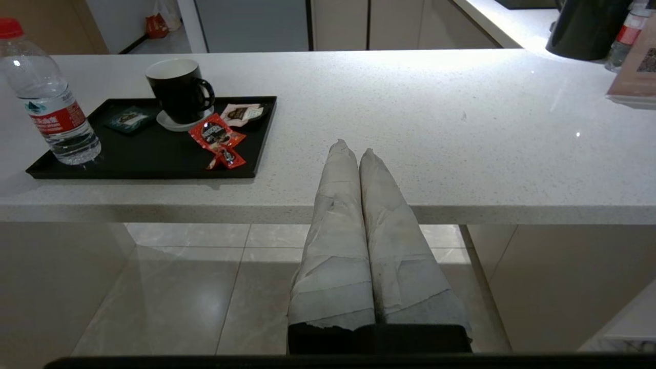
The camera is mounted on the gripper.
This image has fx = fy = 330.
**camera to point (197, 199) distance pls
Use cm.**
46.5 centimetres

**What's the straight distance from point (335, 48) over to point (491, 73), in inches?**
58.8 inches

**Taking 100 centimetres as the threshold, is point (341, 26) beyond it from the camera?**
Yep

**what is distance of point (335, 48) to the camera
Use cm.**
209.4 centimetres

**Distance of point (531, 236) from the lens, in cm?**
99.4 centimetres

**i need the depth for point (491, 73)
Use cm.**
77.0 centimetres

